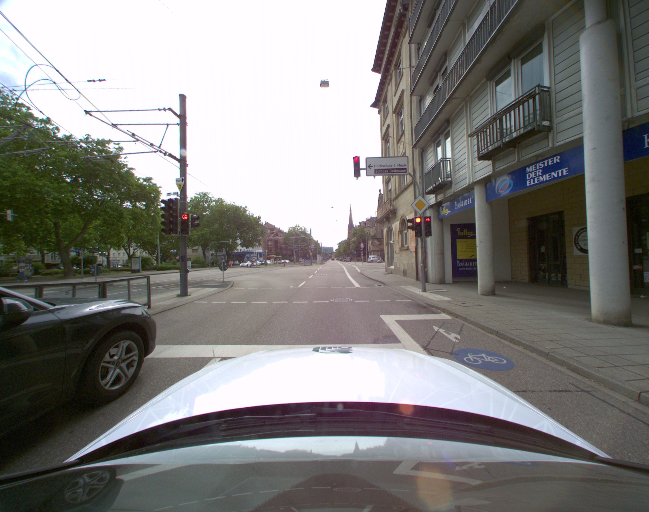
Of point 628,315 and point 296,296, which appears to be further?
point 296,296

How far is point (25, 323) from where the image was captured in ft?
6.17

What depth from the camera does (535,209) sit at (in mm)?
10565

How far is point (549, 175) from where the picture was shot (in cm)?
612

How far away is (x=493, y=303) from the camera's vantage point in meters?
6.82

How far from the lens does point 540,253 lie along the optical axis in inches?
473

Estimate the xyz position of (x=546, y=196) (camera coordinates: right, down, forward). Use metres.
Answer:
(8.96, -2.36, 9.98)

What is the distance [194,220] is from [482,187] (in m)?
10.8

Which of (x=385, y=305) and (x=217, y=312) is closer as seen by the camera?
(x=217, y=312)

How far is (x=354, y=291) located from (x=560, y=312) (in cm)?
646

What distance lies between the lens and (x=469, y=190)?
10.3m

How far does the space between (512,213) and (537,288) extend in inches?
170

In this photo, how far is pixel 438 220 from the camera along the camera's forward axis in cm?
1207

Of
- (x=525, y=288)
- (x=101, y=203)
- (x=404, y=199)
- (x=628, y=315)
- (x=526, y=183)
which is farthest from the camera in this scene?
(x=101, y=203)

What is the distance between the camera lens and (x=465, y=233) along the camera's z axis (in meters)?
12.3

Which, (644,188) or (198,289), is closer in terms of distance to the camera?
(644,188)

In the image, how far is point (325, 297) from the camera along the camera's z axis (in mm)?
8943

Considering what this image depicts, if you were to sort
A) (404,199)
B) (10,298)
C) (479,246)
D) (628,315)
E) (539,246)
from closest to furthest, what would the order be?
(10,298), (628,315), (479,246), (539,246), (404,199)

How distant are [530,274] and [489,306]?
6.85 metres

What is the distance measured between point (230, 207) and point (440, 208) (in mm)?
63780

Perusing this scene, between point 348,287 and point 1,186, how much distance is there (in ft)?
110

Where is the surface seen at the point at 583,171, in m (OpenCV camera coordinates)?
(5.17, -1.66, 4.94)

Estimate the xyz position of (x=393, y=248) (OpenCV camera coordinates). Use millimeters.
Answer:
(4966, -497, 18610)
